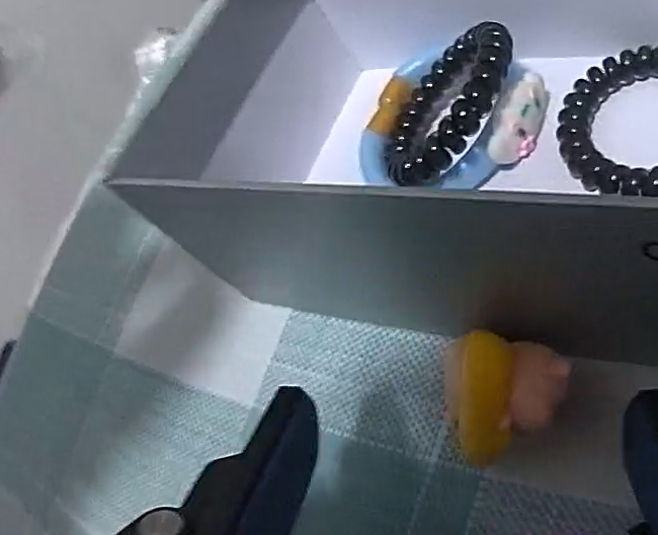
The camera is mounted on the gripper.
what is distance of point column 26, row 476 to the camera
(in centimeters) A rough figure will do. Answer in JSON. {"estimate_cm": 22}
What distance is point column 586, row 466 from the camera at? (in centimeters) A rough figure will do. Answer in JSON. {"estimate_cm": 12}
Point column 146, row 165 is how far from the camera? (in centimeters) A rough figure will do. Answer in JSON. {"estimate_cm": 16}
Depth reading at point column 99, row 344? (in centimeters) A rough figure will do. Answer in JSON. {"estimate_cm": 23}
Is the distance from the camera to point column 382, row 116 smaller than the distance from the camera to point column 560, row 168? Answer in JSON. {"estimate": false}
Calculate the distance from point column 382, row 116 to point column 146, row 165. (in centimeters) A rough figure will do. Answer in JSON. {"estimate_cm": 7}
